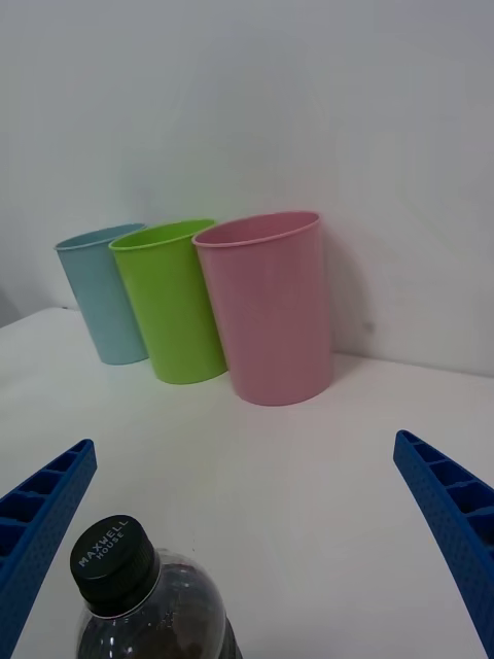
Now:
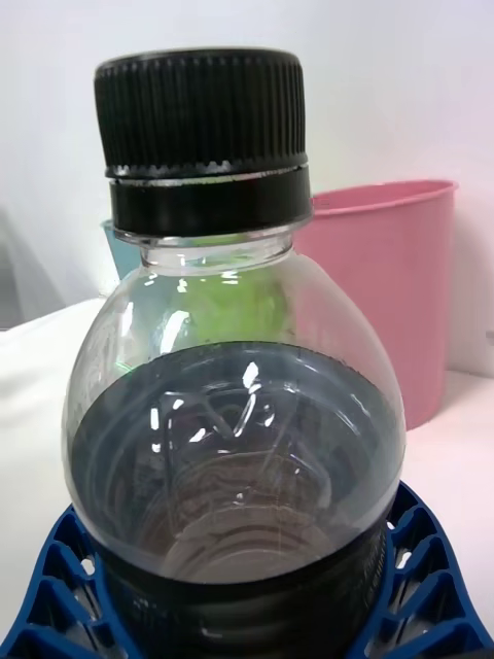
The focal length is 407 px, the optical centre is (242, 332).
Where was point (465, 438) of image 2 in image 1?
[342, 403]
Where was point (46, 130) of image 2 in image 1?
out of view
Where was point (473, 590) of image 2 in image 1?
[324, 498]
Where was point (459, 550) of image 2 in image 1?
[321, 476]
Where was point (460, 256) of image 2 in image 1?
[339, 267]
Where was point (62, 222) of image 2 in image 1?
[15, 237]
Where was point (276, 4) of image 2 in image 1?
[189, 70]
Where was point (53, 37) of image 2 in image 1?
out of view
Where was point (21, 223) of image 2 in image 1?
out of view
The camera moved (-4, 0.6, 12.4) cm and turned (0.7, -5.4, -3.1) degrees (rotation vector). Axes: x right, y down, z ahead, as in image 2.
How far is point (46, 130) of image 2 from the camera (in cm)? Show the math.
Same point in image 1: out of view, so can't triangulate
Depth by eye ≈ 90.6 cm
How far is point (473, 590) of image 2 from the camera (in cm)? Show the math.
Same point in image 1: (324, 498)
Lens distortion: small
With the camera's turn undone = (324, 498) rotated by (-0.7, 5.4, 3.1) degrees = (356, 513)
Parallax in x = 356 - 473 = -117 px
Pixels from centre = 356 - 242 = 114 px
Depth = (focal length * move right - pixels from centre * move ahead) / parallax = (407 * (-4) - 114 * 12.4) / (-117) = (-1628 - 1413.6) / (-117) = -3041.6 / (-117) = 26.0 cm
